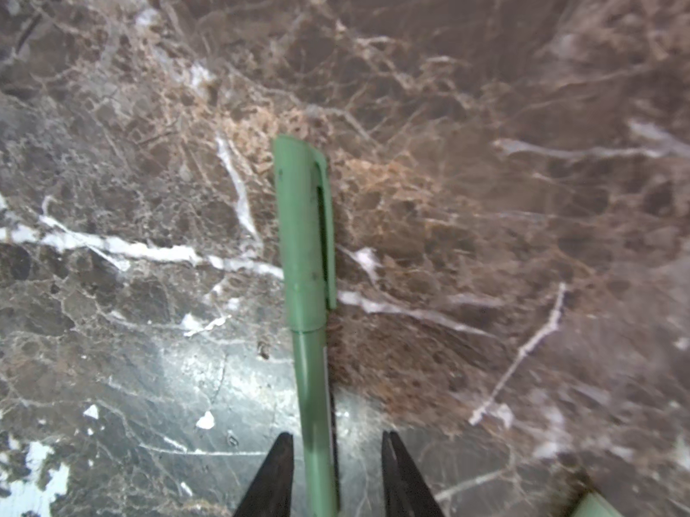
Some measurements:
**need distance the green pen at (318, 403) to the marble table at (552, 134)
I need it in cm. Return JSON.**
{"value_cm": 11.1}

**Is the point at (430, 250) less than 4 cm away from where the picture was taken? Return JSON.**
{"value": false}

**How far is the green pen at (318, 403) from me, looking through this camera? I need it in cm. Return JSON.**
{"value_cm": 10.0}

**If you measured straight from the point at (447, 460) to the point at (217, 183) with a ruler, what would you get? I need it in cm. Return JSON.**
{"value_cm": 12.7}

